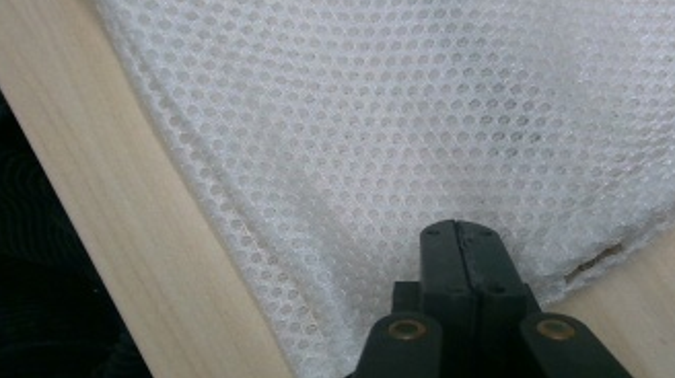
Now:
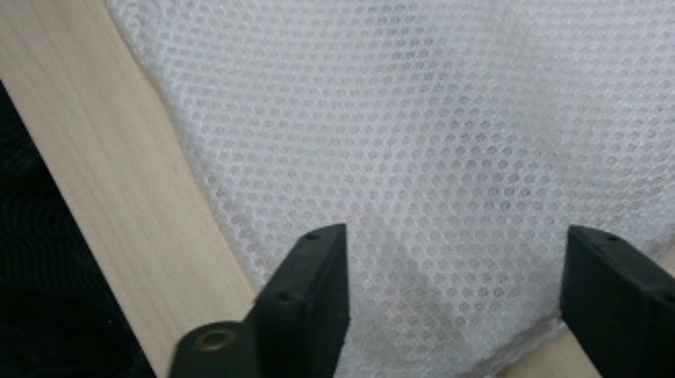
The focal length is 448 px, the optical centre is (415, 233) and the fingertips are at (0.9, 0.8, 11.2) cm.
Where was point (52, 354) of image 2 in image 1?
[30, 327]
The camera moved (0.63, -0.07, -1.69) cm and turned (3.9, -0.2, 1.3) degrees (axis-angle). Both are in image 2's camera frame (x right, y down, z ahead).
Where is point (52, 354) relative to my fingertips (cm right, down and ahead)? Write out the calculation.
Match in image 1: (30, 327)
Lens distortion: small
With the camera's turn undone = (30, 327) rotated by (-3.9, 0.2, -1.3) degrees = (29, 368)
Parallax in x = 29 - 52 = -23 px
Pixels from centre = 29 - 415 = -386 px
Depth = (focal length × move right - pixels from centre × move ahead) / parallax = (448 × 0.63 - (-386) × (-1.69)) / (-23) = (282.24 - 652.34) / (-23) = -370.1 / (-23) = 16.1 cm
Right of the camera ≈ -13.2 cm
Down from the camera ≈ 4.4 cm
Offset = (right, down, depth) - fingertips = (-13.2, 4.4, 16.1) - (0.9, 0.8, 11.2) = (-14.1, 3.6, 4.9) cm
Between the fingers? no
